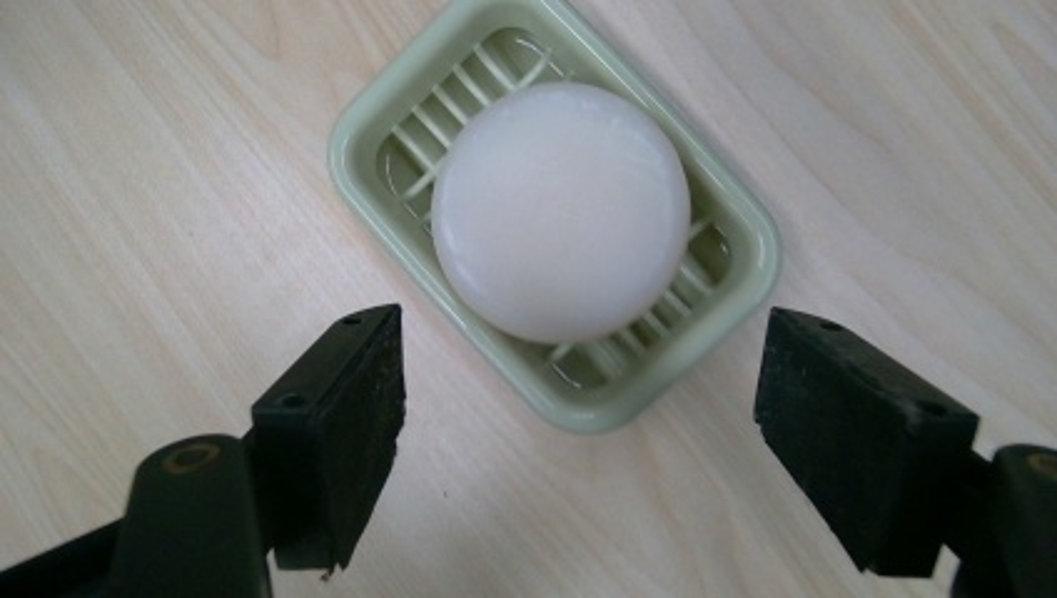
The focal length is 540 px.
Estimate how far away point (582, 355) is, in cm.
16.9
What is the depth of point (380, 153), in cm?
16.0
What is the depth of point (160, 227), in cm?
19.9
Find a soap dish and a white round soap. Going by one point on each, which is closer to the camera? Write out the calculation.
Soap dish: pixel (497, 46), depth ≈ 16.3 cm
White round soap: pixel (562, 195), depth ≈ 12.8 cm
Comparison: 12.8 < 16.3
Closer: white round soap
